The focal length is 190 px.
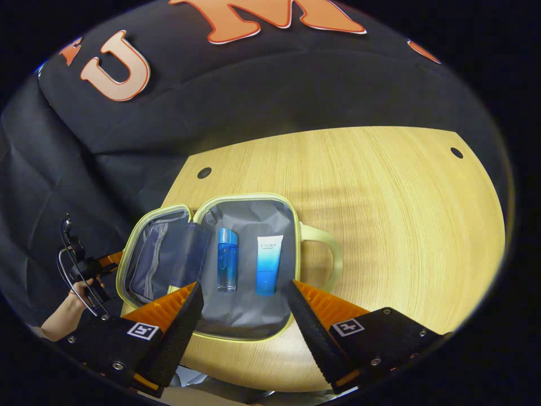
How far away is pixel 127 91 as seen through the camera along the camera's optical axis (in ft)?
1.007

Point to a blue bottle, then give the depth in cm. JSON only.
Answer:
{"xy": [227, 259], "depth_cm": 31.7}

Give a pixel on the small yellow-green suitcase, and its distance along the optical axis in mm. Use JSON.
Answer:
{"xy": [239, 321], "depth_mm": 256}

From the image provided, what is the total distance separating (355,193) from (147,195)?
803 millimetres

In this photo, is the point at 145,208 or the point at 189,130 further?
the point at 145,208

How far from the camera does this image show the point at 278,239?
335 mm

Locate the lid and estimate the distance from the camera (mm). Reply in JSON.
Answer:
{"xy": [154, 259], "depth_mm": 356}

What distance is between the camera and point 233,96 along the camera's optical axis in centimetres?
39.8

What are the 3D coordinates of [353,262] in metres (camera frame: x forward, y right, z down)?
(0.288, 0.153, 0.117)

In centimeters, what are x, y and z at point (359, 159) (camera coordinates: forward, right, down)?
(42.4, 23.7, -12.6)

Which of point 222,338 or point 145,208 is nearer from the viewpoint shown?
point 222,338

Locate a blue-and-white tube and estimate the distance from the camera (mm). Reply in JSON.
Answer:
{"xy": [268, 264], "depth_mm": 308}

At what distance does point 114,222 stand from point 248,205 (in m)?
0.797

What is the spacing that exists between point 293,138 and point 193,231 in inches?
16.91

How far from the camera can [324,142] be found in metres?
0.499

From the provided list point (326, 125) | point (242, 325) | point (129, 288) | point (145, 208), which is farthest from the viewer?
point (145, 208)

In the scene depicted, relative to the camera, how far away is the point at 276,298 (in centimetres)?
27.2

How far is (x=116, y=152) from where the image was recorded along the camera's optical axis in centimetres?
49.5

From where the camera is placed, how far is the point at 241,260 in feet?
1.108

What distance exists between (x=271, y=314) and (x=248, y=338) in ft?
0.206

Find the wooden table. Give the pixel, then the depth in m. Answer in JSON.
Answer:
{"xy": [385, 197], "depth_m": 0.343}

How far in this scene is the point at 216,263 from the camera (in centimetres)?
33.9
